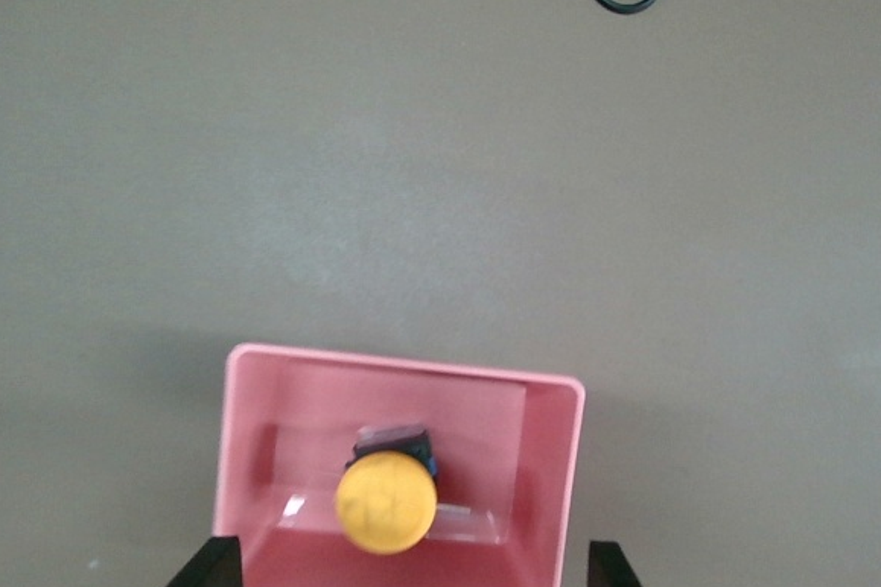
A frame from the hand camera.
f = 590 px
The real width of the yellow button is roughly 0.038 metres.
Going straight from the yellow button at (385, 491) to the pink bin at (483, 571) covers 0.098 metres.
